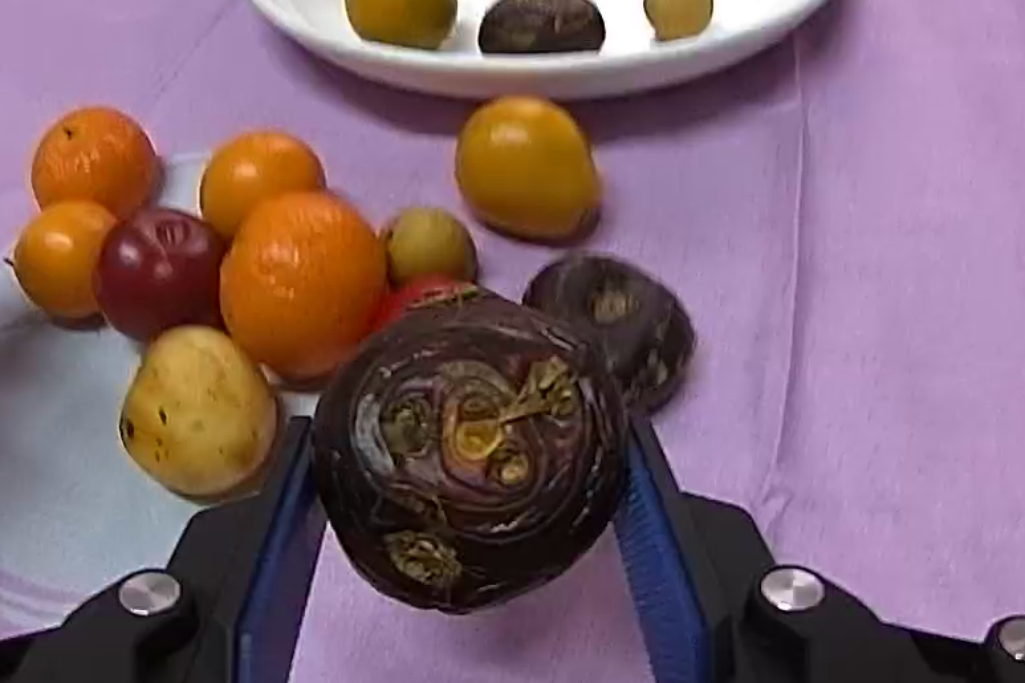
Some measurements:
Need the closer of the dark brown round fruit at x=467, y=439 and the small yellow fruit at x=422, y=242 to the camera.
the dark brown round fruit

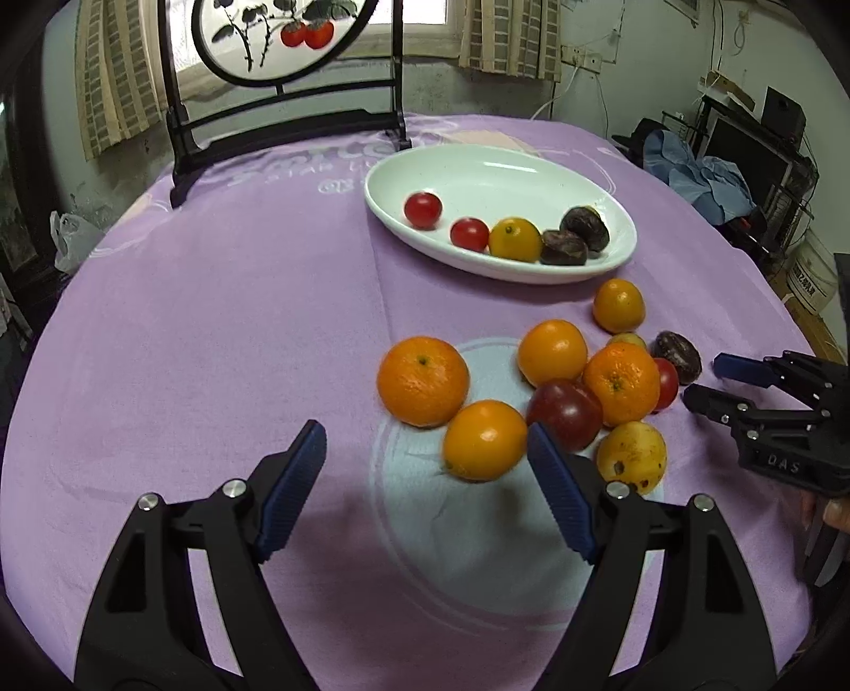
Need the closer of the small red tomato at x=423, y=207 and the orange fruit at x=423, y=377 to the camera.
the orange fruit

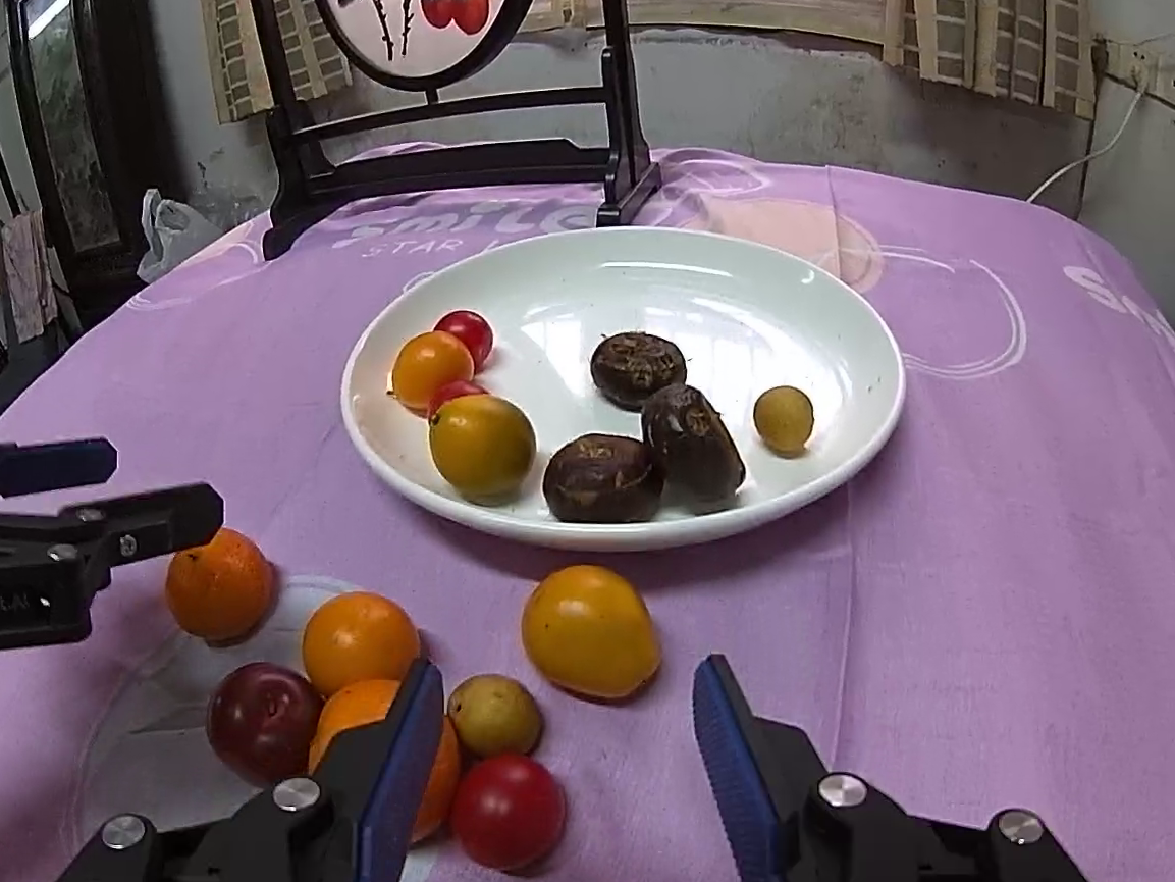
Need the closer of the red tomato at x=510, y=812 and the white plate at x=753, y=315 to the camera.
the red tomato

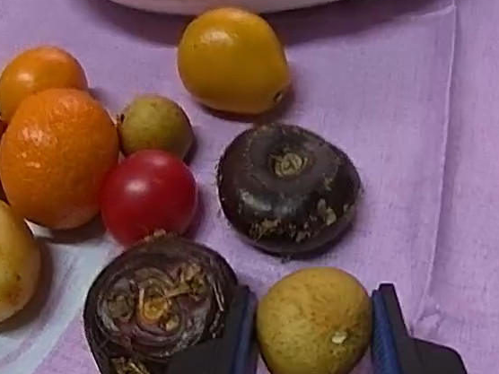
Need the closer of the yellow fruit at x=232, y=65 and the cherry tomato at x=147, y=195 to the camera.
the cherry tomato

